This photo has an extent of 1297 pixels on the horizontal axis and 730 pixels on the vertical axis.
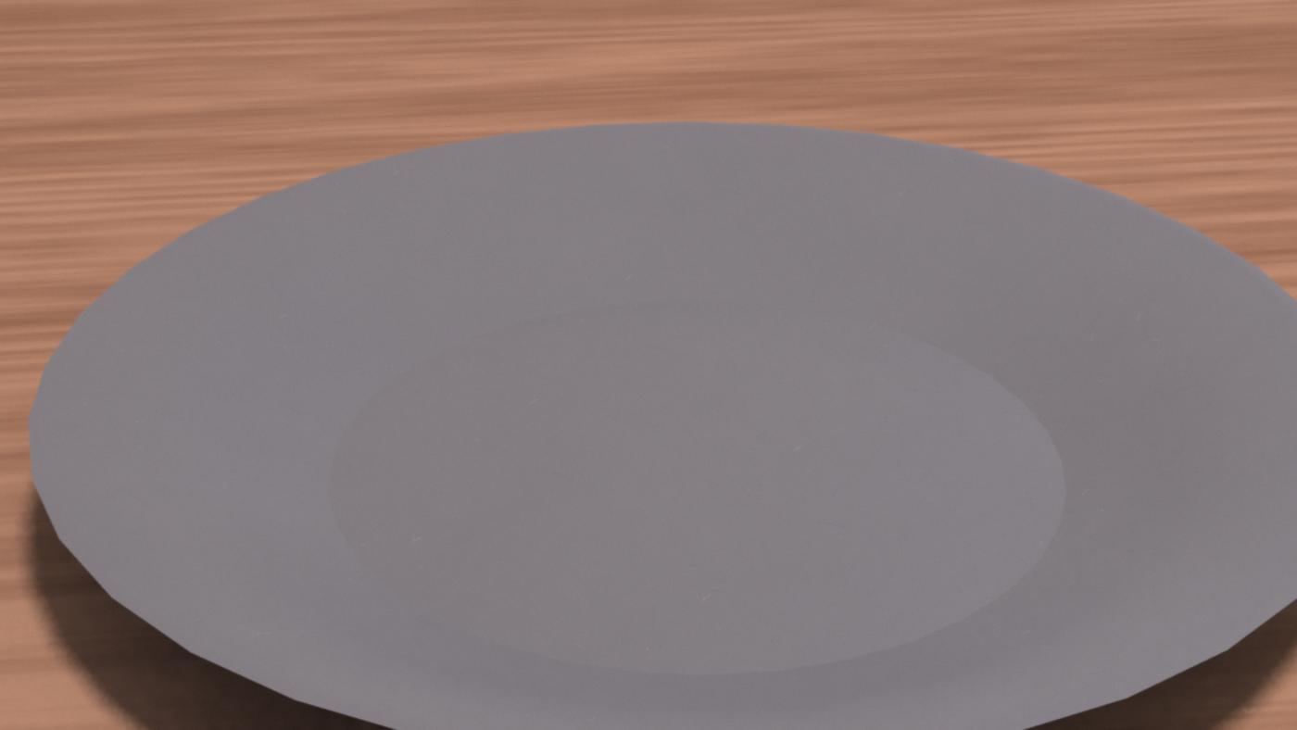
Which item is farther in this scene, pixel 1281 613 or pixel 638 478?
pixel 638 478

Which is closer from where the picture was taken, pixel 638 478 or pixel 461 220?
pixel 638 478

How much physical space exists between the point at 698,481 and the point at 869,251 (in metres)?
0.09

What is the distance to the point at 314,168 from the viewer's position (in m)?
0.53

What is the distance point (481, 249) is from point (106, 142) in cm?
12.7

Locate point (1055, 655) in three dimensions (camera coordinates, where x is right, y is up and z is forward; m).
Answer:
(0.059, -0.042, 0.333)

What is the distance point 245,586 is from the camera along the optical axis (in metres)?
0.35

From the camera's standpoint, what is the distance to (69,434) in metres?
0.38

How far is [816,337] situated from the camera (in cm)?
44.5

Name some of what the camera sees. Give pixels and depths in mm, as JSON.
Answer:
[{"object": "plate", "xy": [686, 436], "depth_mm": 411}]

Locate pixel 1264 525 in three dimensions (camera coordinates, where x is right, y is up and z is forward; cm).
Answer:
(9.5, -2.5, 35.7)

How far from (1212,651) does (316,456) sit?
162 millimetres

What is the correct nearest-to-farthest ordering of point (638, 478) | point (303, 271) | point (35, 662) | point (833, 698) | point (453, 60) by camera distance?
1. point (833, 698)
2. point (35, 662)
3. point (638, 478)
4. point (303, 271)
5. point (453, 60)

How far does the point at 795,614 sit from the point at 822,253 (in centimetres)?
12.2

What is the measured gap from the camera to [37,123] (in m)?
0.56

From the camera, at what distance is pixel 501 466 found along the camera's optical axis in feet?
1.32

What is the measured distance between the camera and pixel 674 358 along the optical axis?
438 mm

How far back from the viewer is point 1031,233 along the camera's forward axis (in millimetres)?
456
